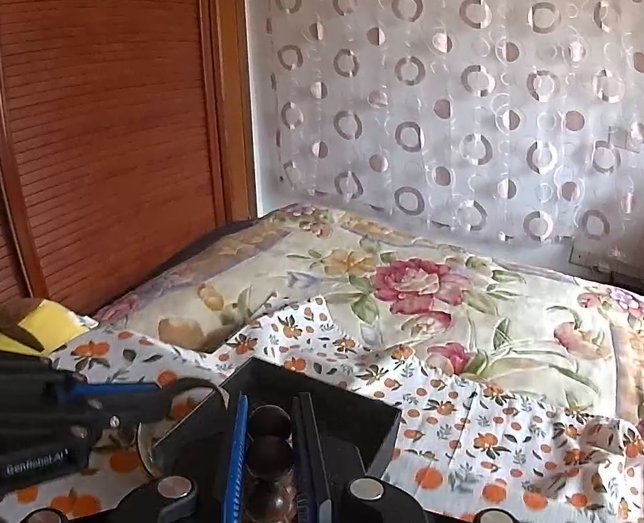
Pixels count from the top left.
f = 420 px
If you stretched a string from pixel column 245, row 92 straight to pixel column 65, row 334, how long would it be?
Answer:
193 centimetres.
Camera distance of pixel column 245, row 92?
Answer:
219 centimetres.
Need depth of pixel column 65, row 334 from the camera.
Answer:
58 centimetres.
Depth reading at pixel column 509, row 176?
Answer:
182 centimetres.
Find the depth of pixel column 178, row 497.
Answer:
7 centimetres.
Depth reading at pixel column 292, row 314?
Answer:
90 centimetres.
